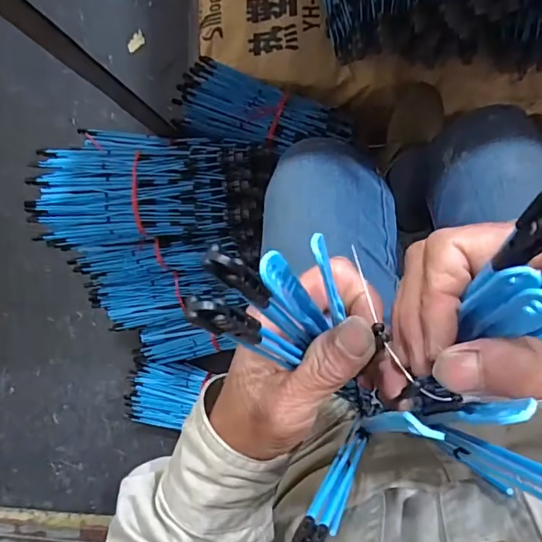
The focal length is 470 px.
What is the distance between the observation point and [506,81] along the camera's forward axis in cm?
75.6

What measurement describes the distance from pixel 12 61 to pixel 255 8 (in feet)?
2.043

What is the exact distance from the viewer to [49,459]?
3.413 ft

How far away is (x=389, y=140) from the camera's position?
2.636 ft

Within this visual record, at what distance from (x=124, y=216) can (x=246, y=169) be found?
19.2 cm

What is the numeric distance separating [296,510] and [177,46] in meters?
1.033

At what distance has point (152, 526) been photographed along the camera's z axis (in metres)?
0.243

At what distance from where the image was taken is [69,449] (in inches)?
40.97

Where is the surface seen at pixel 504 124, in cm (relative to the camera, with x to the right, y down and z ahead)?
(21.0, -13.2, 42.2)

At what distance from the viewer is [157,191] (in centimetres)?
68.1

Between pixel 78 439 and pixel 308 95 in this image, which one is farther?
pixel 78 439

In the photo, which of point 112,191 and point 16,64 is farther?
point 16,64

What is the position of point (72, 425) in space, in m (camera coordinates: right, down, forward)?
(-0.444, 0.345, 1.046)

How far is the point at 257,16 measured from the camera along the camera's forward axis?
0.817m

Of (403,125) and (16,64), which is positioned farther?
(16,64)

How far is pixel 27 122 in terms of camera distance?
43.28 inches

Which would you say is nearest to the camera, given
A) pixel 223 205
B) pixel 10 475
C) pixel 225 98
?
pixel 223 205

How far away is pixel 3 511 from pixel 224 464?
3.643 ft

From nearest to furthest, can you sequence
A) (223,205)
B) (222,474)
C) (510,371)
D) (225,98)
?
(510,371) → (222,474) → (223,205) → (225,98)

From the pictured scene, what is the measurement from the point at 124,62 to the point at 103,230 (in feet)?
1.853

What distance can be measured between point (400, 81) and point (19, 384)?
1023 mm

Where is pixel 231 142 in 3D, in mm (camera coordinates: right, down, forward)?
(-63, -207, 763)

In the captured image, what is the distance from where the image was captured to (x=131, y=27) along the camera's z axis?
1.073m
